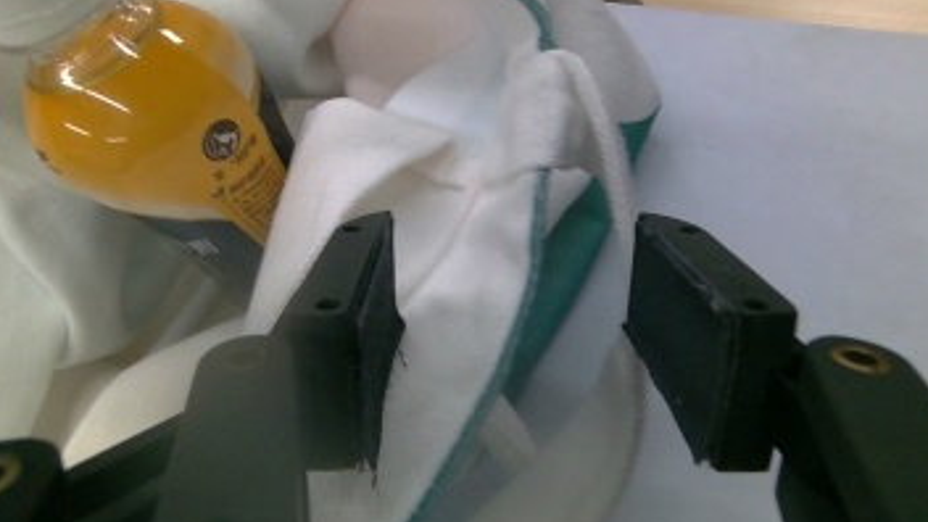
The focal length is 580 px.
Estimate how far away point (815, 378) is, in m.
0.065
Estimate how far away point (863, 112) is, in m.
0.240
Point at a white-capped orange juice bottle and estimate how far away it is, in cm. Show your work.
Position in the image: (151, 109)
Edge pixels: (56, 172), (178, 3)
Apparent size = sqrt((178 - 56)^2 + (172 - 3)^2) = 208 px
Physical size ≈ 5.2 cm
Distance from the camera = focal length * physical size / apparent size = 580 * 5.2 / 208 = 14.5 cm
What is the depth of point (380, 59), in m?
0.189
